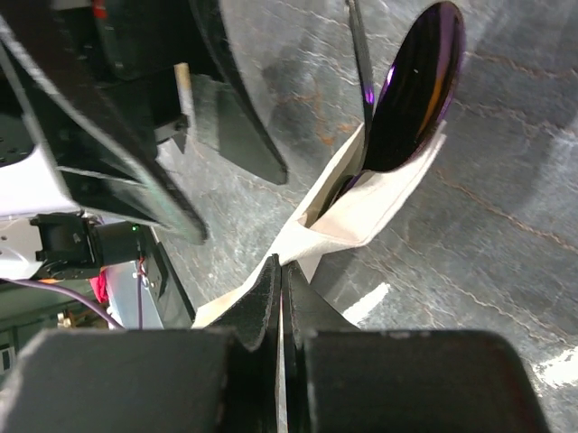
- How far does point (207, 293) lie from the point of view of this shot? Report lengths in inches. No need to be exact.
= 15
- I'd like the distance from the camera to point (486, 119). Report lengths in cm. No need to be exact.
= 13
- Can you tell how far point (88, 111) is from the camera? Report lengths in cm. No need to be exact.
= 14
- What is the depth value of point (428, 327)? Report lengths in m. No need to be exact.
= 0.16
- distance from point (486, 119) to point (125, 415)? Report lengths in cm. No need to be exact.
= 14
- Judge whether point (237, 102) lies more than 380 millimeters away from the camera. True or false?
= false
